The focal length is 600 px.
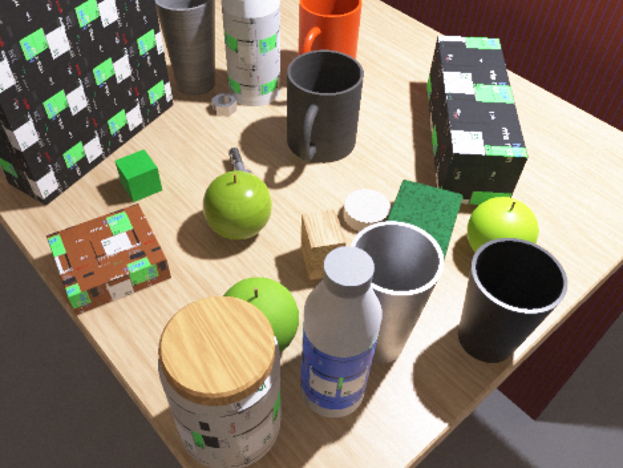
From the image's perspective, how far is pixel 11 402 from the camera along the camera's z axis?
49.58 inches

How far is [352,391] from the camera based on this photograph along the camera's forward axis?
1.425 ft

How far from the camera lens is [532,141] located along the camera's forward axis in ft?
2.249

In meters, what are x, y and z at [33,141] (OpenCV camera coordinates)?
(-0.258, -0.086, 0.549)

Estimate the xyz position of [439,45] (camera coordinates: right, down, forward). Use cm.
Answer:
(14.3, -21.1, 68.4)

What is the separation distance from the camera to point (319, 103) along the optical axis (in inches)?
23.30

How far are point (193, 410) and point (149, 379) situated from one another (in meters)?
0.136

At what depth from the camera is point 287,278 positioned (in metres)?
0.549

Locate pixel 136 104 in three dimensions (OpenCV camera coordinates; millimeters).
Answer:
(-192, -141, 650)

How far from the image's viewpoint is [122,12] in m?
0.579

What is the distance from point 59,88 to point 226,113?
19.9cm

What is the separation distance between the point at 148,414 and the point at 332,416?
0.145 meters

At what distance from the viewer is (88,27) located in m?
0.549

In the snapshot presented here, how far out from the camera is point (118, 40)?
0.589 metres

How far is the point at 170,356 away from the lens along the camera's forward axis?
1.174 ft
